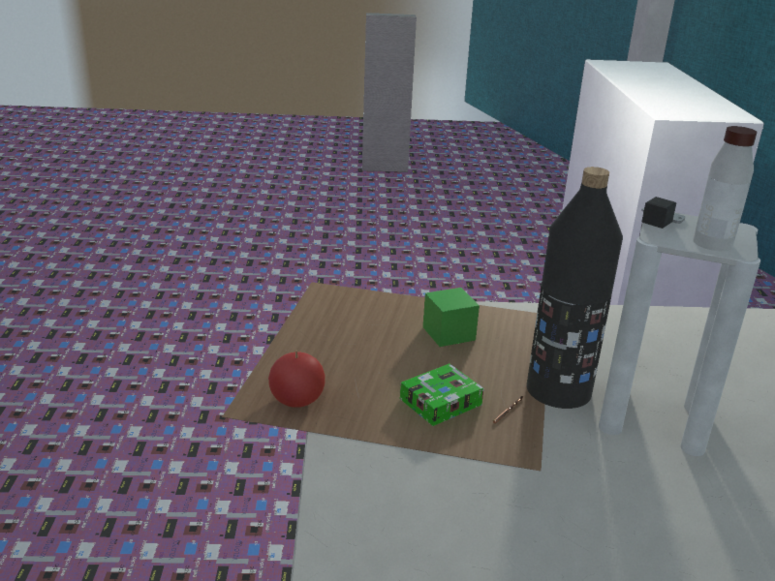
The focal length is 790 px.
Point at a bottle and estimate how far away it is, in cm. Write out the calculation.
Position in the image: (726, 191)
Edges: (711, 249), (742, 127)
Span in pixels = sqrt((742 - 711)^2 + (249 - 127)^2) = 126 px
Actual span: about 13.3 cm
Depth = focal length * actual span / span in pixels = 790 * 13.3 / 126 = 83.4 cm
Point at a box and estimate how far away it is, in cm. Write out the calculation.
Position in the image: (441, 394)
Edges: (410, 407), (472, 380)
Span in pixels = sqrt((472 - 410)^2 + (407 - 380)^2) = 68 px
Actual span: about 9.0 cm
Depth = focal length * actual span / span in pixels = 790 * 9.0 / 68 = 104.6 cm
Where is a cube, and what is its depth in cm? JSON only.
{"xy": [659, 212], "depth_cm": 90.5}
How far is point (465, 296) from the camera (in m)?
1.169
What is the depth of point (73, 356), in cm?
271.3
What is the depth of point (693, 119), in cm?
204.6
